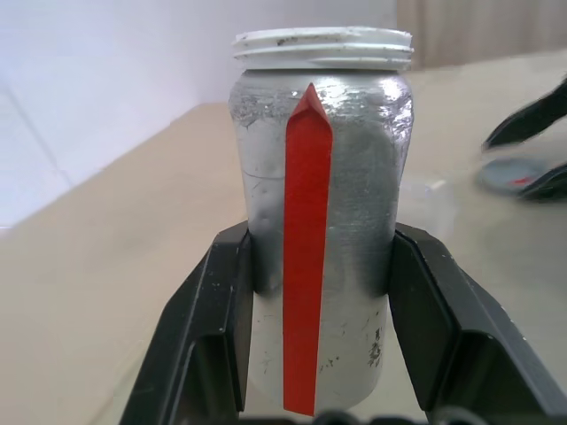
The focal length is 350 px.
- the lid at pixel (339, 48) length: 4 cm
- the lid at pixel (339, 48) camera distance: 7 cm
